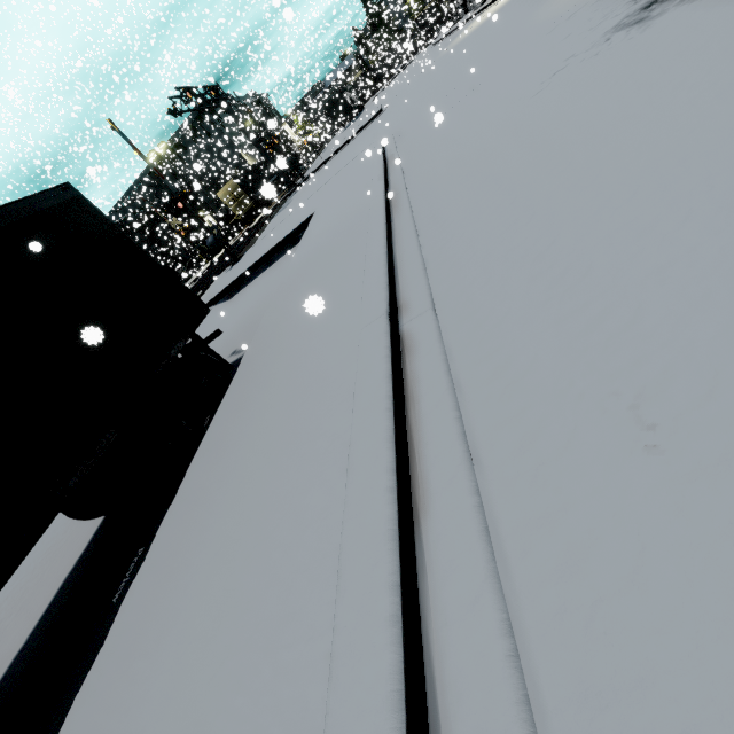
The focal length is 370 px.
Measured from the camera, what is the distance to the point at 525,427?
2148mm

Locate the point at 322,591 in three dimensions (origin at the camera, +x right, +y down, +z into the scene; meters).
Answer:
(-0.23, 1.19, 1.95)

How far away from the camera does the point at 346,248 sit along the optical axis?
646 cm

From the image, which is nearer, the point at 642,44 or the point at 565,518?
the point at 565,518

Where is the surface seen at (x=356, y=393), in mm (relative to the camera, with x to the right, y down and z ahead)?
(-88, 218, 2973)

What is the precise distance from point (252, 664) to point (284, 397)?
234cm

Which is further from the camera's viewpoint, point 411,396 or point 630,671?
point 411,396

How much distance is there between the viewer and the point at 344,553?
197 cm

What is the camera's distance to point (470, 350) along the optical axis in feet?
9.57

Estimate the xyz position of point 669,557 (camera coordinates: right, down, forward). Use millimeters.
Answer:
(1141, 721, 1386)

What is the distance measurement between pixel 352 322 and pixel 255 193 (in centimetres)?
4183

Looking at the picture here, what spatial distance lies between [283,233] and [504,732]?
48.5ft

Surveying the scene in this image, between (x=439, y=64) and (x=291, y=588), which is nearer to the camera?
(x=291, y=588)

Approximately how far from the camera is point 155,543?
11.7 ft

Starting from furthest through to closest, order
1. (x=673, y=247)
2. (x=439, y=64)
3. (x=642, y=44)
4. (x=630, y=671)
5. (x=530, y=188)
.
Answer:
(x=439, y=64) → (x=642, y=44) → (x=530, y=188) → (x=673, y=247) → (x=630, y=671)

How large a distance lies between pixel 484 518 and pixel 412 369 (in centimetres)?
145

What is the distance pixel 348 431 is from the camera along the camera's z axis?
2.77 metres

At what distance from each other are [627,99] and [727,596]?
197 inches

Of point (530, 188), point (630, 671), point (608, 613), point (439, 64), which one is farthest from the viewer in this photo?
point (439, 64)

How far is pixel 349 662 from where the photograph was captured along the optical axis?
1568 millimetres

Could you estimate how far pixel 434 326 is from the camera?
3355 mm

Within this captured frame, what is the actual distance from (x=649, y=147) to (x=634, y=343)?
7.65 feet

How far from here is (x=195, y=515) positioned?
3.40 meters
